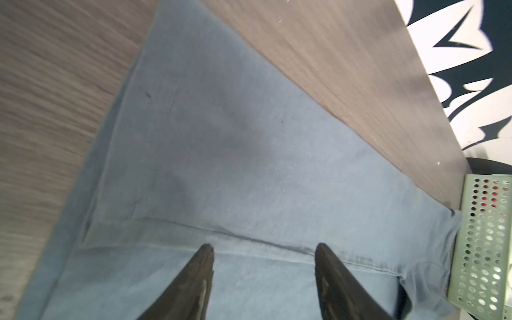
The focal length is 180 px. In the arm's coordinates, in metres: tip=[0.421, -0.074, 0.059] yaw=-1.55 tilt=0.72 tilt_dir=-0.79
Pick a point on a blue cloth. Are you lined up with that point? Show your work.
Blue cloth: pixel (221, 161)
Where the gripper would land if lowered straight down: (228, 229)
Offset right in the image ≈ -0.005 m
Offset up in the image ≈ 0.046 m
Image right, in the arm's axes = (cos(yaw), sin(yaw)) = (cos(-1.55), sin(-1.55)) = (0.021, -1.000)
Image up, in the arm's axes = (-sin(yaw), cos(yaw)) = (1.000, 0.021)
Move = offset right · image right + offset up · image up = -0.005 · (0.021, -1.000) + 0.046 · (1.000, 0.021) = (0.046, 0.006) m
Goal = tip + move = (0.421, -0.074) + (0.046, 0.006) = (0.467, -0.068) m
Length of the move = √(0.046² + 0.006²) = 0.046 m
Lined up (within 0.02 m)? 0.046 ≥ 0.02, so no
